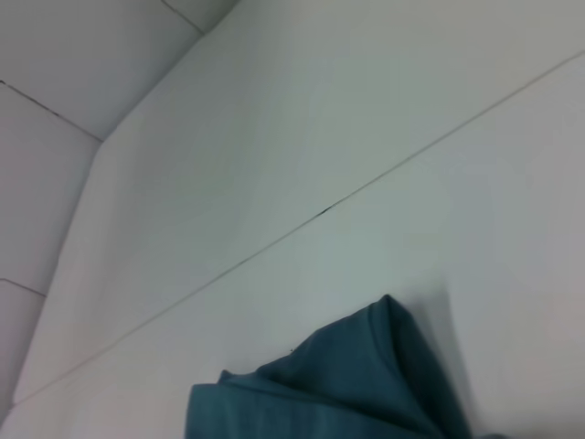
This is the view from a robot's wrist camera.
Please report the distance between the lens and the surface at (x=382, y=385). 294 millimetres
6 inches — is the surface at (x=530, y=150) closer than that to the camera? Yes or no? no
